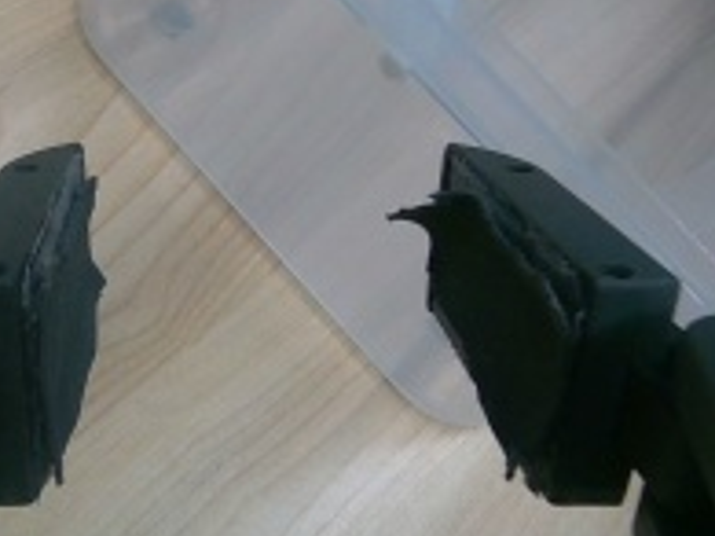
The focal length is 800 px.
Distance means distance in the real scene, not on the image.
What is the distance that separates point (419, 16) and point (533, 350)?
0.06 metres

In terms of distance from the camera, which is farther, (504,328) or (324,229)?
(324,229)

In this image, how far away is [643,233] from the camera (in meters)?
0.12

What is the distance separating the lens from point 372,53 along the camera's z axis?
0.527 ft

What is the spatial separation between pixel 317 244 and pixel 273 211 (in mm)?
14

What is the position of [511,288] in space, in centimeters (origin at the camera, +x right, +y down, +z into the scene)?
(1.7, 0.2, 9.5)

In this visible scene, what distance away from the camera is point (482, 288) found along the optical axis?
101 mm

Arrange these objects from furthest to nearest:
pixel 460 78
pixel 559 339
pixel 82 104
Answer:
1. pixel 82 104
2. pixel 460 78
3. pixel 559 339

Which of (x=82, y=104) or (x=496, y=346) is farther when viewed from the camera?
(x=82, y=104)

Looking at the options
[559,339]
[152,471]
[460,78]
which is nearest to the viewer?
[559,339]

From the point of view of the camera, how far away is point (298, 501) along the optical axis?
199 mm

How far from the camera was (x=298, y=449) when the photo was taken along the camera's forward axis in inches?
8.01

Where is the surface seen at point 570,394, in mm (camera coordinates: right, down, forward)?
(21, 13, 87)

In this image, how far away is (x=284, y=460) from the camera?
0.659 feet

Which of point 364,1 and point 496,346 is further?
point 364,1

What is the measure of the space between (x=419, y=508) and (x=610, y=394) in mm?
136

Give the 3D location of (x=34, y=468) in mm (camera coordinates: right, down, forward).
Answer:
(-33, 21, 78)

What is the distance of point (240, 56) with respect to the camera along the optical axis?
179 mm

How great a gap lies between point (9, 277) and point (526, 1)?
10.12 inches

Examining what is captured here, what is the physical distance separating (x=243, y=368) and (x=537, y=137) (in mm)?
103

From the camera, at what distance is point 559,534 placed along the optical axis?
0.23 m

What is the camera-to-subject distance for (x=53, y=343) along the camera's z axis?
0.259ft

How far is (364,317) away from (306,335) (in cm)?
1.7
